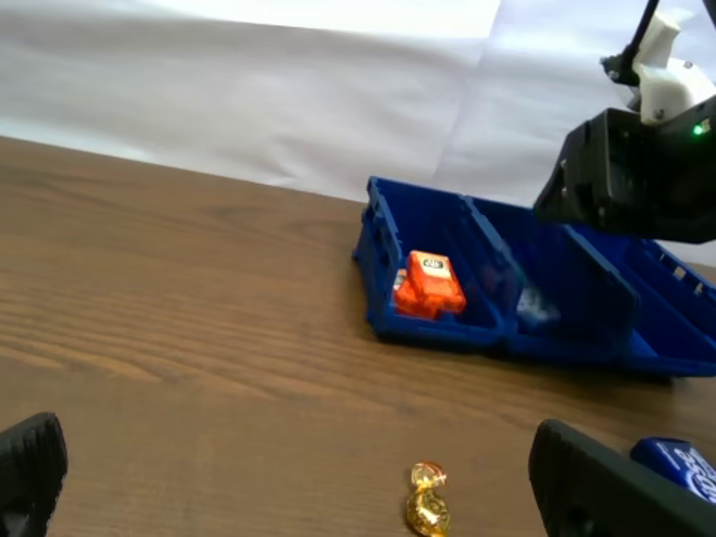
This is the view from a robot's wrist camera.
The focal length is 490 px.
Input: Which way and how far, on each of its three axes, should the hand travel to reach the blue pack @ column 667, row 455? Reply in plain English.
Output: The TCP reaches the blue pack @ column 667, row 455 after a tool-frame translation of 0.236 m to the right, 0.172 m down and 0.169 m forward.
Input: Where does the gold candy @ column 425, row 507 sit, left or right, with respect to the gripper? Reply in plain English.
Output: With the gripper as reference, the gold candy @ column 425, row 507 sits to the right.
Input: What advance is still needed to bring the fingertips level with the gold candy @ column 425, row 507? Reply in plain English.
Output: The approach-axis offset between the TCP and the gold candy @ column 425, row 507 is 0.109 m.
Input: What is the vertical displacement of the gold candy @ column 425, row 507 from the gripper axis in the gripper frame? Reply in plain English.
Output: The gripper's vertical error to the gold candy @ column 425, row 507, expressed in its own frame, is 0.157 m down.
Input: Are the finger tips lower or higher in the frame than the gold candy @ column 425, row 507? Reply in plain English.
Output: In the frame, the finger tips appear higher than the gold candy @ column 425, row 507.
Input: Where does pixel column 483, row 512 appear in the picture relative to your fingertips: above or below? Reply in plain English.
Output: Pixel column 483, row 512 appears below the fingertips in the picture.
